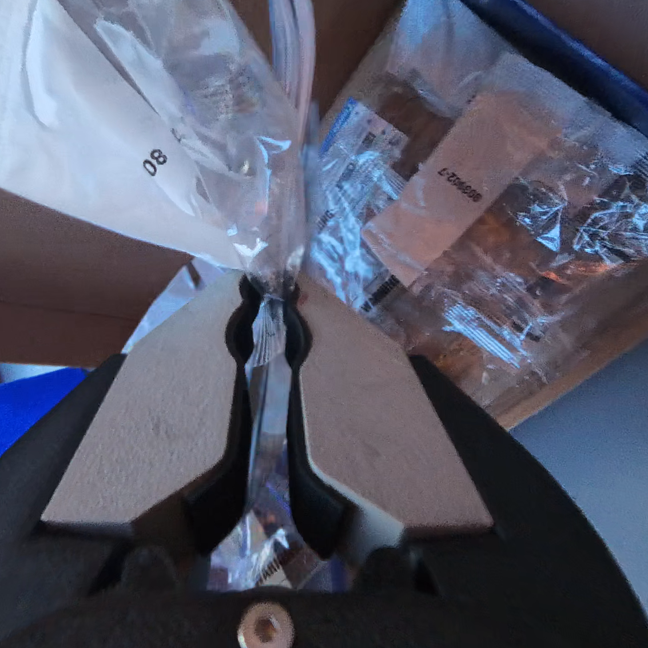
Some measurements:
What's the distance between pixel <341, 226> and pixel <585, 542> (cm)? ~25.4 centimeters.
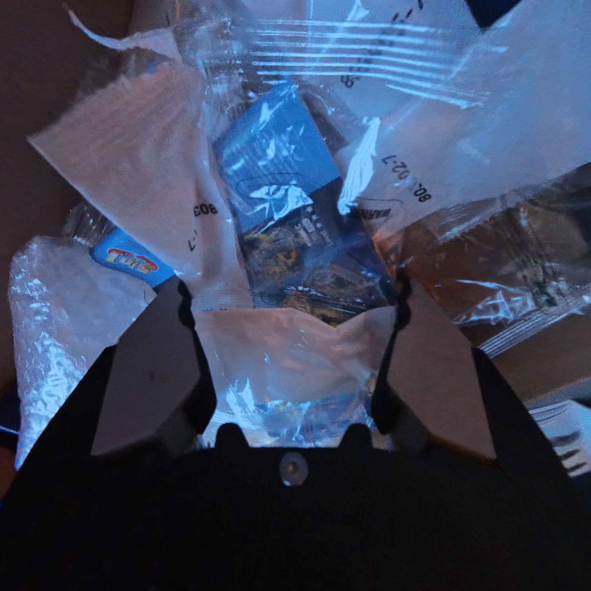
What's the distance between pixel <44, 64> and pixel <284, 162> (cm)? ~7.5 centimeters.
